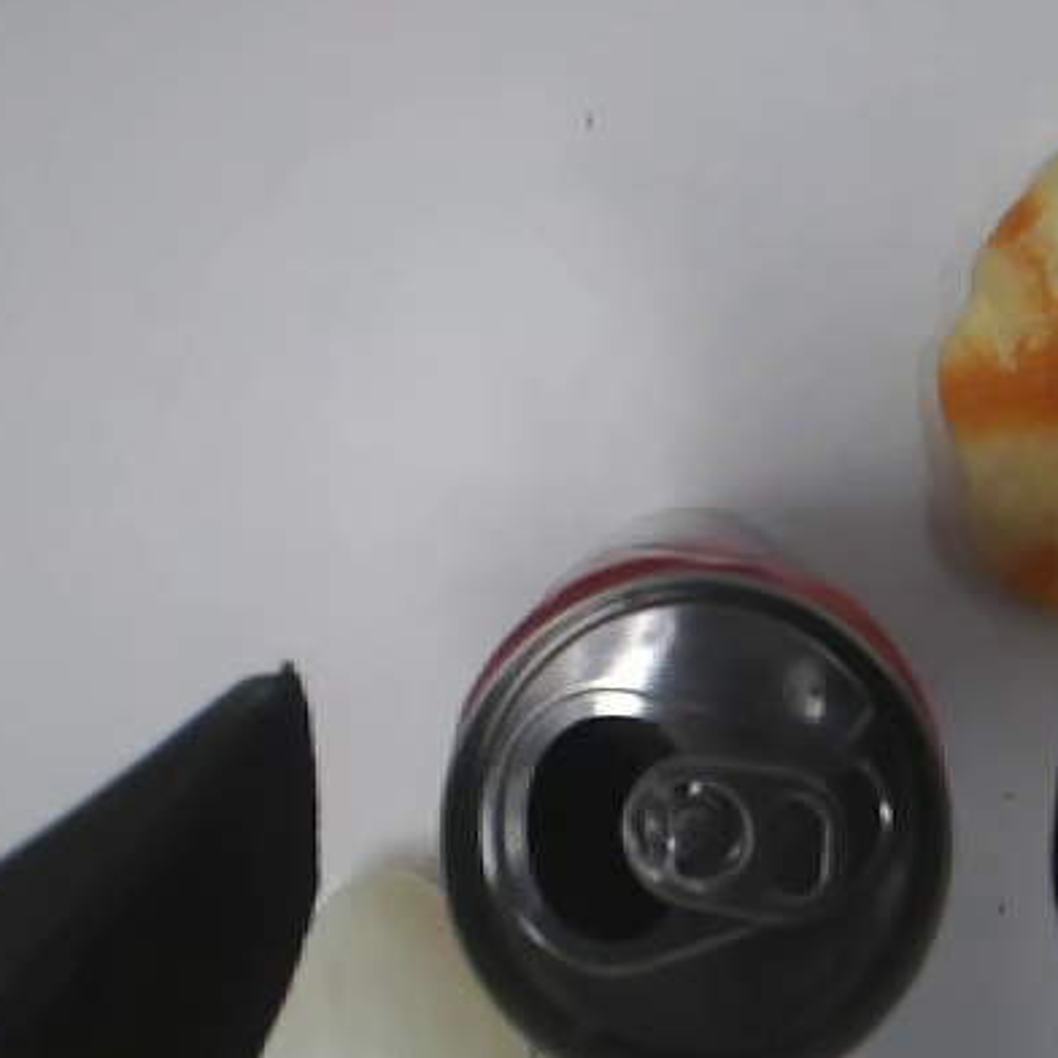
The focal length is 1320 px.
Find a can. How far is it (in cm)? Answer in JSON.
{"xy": [697, 835], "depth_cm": 13.9}
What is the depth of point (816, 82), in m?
0.290
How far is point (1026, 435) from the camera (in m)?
0.268
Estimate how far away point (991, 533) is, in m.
0.269
